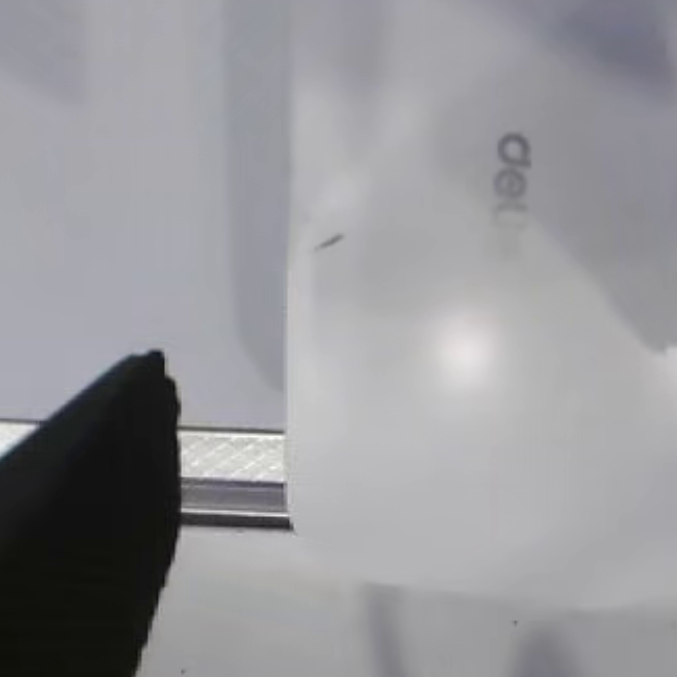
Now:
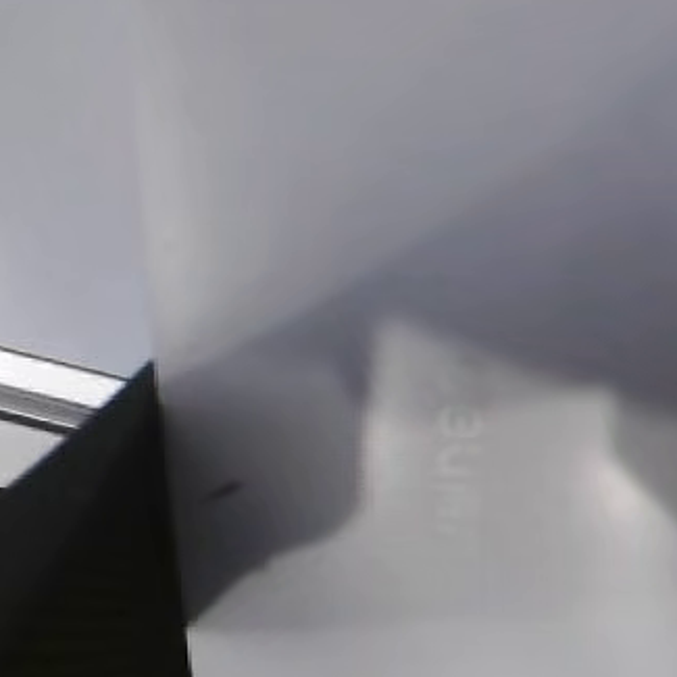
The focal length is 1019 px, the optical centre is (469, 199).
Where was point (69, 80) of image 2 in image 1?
out of view
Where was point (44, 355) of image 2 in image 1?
out of view
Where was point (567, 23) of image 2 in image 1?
out of view
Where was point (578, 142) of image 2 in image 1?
out of view
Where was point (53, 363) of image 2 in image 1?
out of view
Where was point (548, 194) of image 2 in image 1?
out of view
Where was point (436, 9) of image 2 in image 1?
out of view
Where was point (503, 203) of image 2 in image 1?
out of view
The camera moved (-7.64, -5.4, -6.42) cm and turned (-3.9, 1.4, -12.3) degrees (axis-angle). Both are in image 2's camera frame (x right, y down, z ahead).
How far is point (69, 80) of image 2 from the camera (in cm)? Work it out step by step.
Match in image 1: out of view, so can't triangulate
Depth ≈ 23.3 cm
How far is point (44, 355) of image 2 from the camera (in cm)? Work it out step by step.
Match in image 1: out of view, so can't triangulate
Depth ≈ 25.6 cm
